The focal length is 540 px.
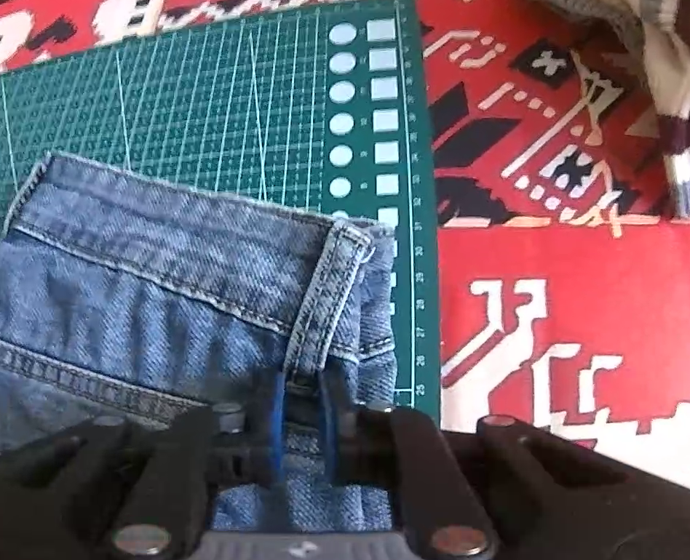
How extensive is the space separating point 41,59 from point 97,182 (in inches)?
6.23

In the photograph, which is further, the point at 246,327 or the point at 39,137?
the point at 39,137

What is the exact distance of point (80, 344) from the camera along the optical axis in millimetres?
181

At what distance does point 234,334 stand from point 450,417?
7.8 centimetres

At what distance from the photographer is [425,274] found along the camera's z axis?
0.195 metres

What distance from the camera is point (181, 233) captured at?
0.636 ft

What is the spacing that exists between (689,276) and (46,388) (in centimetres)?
24.8

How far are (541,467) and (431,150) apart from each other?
158mm

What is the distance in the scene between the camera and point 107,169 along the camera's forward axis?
0.209 m

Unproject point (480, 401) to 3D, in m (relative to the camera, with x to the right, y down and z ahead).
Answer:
(0.047, 0.042, 0.179)

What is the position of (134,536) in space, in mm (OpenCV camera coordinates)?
(-24, 30, 55)

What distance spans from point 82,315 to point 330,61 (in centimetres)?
15.7

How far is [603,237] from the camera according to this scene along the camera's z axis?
19.0cm

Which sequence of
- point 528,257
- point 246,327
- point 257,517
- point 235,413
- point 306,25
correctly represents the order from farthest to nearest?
point 306,25
point 528,257
point 246,327
point 257,517
point 235,413

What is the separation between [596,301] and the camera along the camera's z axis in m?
0.183

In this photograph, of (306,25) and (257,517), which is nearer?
(257,517)

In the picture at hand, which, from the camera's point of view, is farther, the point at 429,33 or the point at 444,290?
the point at 429,33

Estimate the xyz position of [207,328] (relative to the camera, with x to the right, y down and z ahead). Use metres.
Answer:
(-0.046, 0.017, 0.177)

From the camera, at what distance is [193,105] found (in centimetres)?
24.5

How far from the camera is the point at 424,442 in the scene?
0.279 ft

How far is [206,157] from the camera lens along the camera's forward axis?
23.1 cm

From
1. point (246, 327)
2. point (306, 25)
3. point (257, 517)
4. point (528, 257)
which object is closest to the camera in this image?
point (257, 517)

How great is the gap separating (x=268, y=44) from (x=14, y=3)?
250 mm
